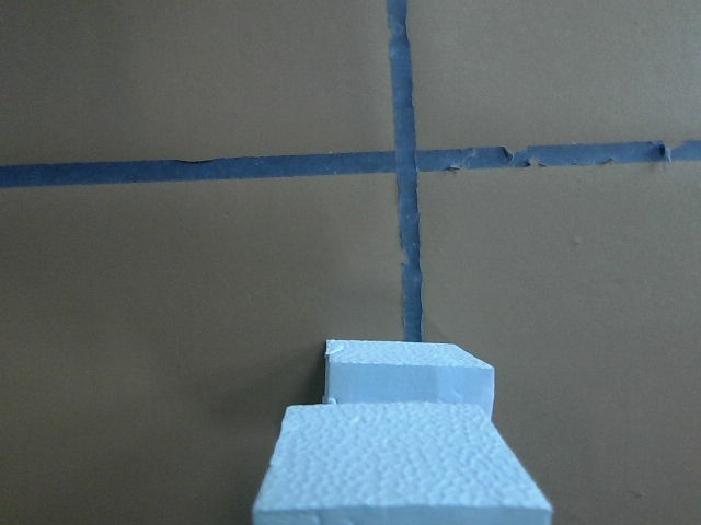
Operator: Which is farther from the spot the photo was taken from, the point at (252, 270) or the point at (434, 439)? Tell me briefly.
Robot: The point at (252, 270), it's more distant.
Operator: What's the depth to the point at (417, 228) in centimetres? Tell me briefly.
Robot: Somewhere near 24 centimetres.
Operator: Which is farther from the spot the photo was taken from, the point at (372, 487) or the point at (501, 330)? Tell me briefly.
Robot: That's the point at (501, 330).
